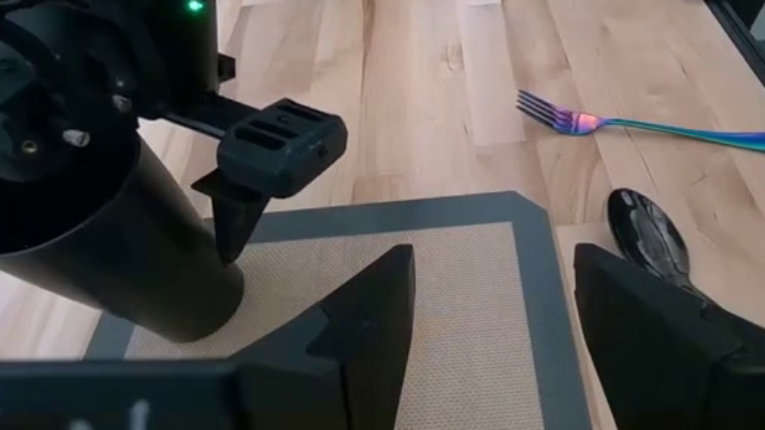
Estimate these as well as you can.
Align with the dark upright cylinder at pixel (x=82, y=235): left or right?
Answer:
The answer is left.
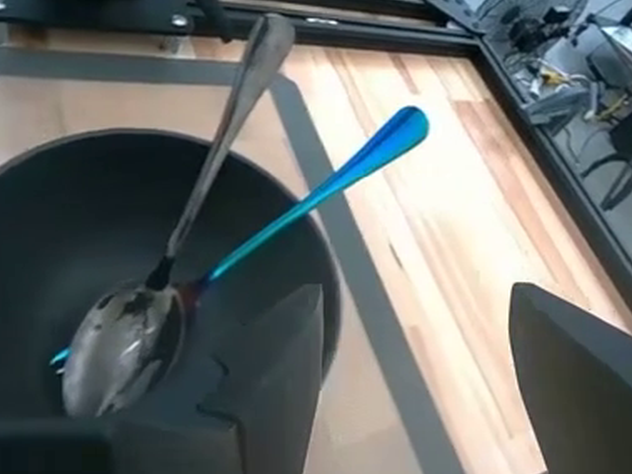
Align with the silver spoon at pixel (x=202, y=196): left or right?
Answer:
The answer is left.
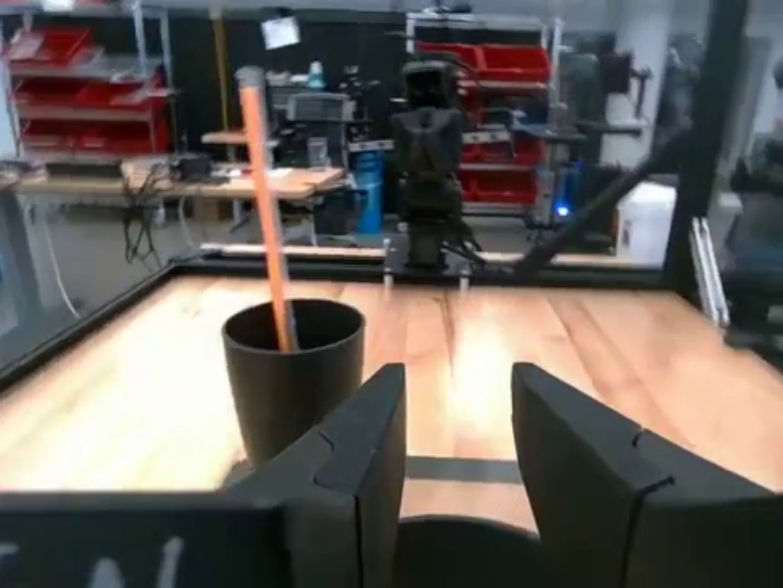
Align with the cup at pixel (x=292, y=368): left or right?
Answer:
The answer is left.
